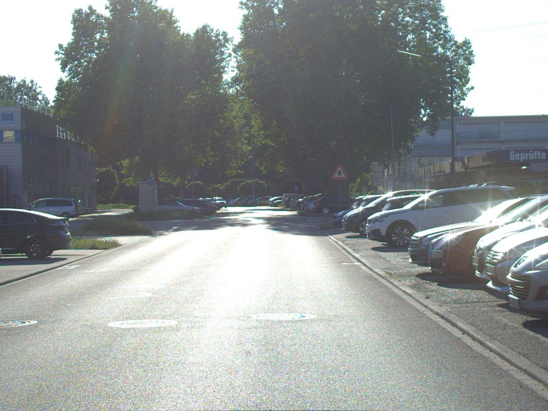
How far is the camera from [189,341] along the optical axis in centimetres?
1272

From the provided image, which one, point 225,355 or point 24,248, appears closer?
point 225,355

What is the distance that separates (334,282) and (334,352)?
1086cm

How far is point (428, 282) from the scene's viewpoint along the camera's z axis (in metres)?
21.7

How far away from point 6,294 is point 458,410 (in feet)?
47.3

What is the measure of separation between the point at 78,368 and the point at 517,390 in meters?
4.02

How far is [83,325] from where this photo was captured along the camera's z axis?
48.3 ft

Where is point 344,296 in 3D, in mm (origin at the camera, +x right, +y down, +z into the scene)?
(1145, 1470, 19035)

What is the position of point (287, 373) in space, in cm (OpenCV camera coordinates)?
(12, 147, 1037)

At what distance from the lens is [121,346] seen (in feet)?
40.5

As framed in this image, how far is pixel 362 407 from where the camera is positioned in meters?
8.60

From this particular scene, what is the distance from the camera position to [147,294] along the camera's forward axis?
65.0 ft

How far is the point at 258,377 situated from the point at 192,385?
0.70m

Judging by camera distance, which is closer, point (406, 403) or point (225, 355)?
point (406, 403)

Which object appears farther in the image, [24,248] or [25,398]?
[24,248]

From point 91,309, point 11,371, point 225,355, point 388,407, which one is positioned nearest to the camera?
point 388,407

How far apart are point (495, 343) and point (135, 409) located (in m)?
5.12

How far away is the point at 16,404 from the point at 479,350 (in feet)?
17.3

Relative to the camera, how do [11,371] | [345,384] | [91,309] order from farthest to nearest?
[91,309] > [11,371] > [345,384]

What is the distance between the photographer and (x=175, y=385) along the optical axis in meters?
9.61

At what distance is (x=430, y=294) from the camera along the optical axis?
1925cm

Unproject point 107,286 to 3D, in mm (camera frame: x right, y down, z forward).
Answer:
(-3121, 1507, 22002)

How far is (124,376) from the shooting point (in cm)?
1020
